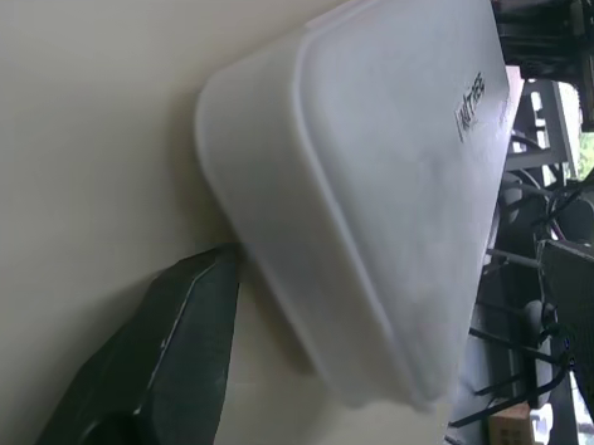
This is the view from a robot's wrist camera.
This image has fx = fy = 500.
### Distance from the point at (73, 113) to the point at (53, 169)? I need it in mm.
10

### camera to the point at (303, 126) longer than camera to the point at (433, 176)? (yes/no)
no

### Which of the point at (301, 436) or the point at (73, 113) is the shorter distance from the camera?
point at (73, 113)

### In the actual world, the point at (303, 126) is how far from the point at (301, 436)? I need it in mm.
77

### please estimate depth for the point at (113, 112)
I need it in mm.
88

### How far is the point at (53, 169) from me, looking through this camera? I need it in mm.
81

### Depth of the point at (277, 123) from the viewer? I need it in mm.
77

